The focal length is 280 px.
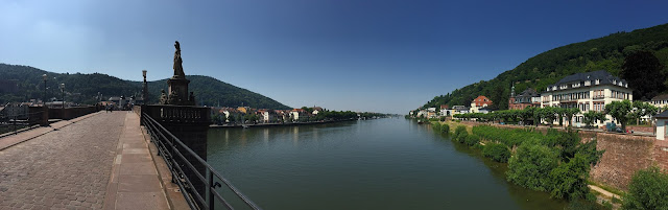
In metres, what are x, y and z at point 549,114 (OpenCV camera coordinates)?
(30.53, 1.33, 40.06)

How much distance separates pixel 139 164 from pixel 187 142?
6448mm

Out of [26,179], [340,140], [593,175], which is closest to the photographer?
[26,179]

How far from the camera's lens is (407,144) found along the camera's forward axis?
176 feet

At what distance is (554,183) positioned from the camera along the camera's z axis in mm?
21547

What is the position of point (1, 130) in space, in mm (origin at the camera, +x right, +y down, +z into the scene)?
(-14626, 1102, 12445)

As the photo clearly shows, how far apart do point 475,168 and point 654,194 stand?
17872 millimetres

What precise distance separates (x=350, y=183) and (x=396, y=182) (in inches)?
173

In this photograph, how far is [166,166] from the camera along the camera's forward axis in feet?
19.8

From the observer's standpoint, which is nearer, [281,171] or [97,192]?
[97,192]

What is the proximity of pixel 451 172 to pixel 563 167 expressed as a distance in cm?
1038

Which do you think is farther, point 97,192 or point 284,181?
point 284,181

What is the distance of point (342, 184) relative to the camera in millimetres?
25969

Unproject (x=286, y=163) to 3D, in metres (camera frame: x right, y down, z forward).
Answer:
(-5.86, 7.21, 34.91)

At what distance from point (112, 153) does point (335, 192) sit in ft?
57.8

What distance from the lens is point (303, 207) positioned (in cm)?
2042

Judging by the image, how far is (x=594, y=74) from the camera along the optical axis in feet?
147

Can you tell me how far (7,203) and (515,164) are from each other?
101 feet

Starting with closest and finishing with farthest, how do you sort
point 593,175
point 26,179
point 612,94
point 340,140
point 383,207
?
point 26,179
point 383,207
point 593,175
point 612,94
point 340,140

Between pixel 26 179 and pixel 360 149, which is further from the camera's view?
pixel 360 149

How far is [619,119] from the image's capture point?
28719 millimetres

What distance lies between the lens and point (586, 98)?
43375 mm

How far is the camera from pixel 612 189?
22.4m
